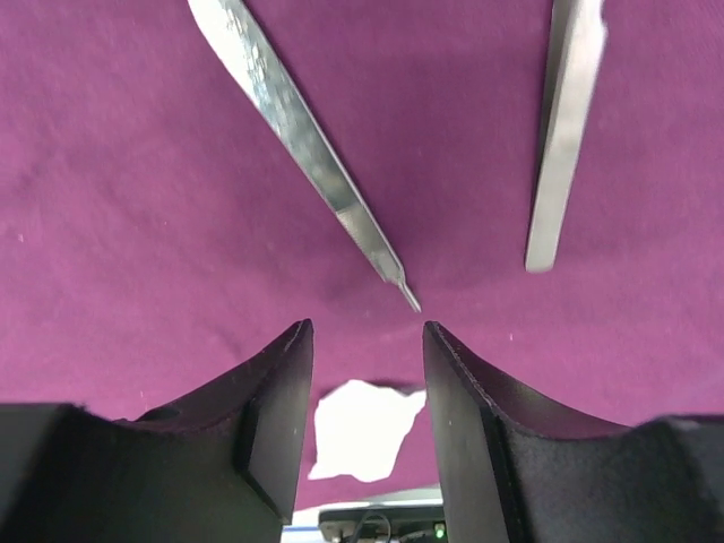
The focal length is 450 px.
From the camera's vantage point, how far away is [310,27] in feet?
0.308

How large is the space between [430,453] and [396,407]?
0.069 m

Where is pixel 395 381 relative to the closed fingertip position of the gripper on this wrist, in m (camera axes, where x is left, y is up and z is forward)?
(-0.013, -0.030, 0.057)

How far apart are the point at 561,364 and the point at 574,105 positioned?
5.00 inches

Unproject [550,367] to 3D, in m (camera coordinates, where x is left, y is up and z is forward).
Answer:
(-0.080, -0.040, 0.199)

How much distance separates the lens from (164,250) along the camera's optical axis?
14.2cm

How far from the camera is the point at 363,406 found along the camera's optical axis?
0.216m

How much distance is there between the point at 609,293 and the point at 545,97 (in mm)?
87

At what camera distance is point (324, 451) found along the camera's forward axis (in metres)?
0.247

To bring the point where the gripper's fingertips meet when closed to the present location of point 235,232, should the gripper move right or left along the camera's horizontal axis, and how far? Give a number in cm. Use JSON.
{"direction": "left", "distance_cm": 4.0}

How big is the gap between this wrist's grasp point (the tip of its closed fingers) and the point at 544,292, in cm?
6.6

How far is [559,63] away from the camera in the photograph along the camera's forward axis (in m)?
0.099

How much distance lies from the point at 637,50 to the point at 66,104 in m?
0.133

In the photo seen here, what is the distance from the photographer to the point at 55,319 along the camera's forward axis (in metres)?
0.167

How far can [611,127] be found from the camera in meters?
0.112

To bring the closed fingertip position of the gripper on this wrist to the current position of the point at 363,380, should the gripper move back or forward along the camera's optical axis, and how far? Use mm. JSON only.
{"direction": "forward", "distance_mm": 55}

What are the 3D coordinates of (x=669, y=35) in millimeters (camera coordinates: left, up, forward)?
(-65, 53, 95)

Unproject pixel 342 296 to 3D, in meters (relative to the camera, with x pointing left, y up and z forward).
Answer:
(0.010, -0.007, 0.161)

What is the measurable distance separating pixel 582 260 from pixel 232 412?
0.123 metres

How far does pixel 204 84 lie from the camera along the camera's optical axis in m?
0.102

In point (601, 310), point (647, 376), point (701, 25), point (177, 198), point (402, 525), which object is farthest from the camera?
point (402, 525)

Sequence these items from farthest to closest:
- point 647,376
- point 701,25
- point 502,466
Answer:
point 647,376 → point 701,25 → point 502,466

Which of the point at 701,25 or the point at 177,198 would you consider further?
the point at 177,198

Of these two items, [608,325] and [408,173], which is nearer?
[408,173]

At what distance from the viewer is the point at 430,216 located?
133mm

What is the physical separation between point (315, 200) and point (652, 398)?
0.669ft
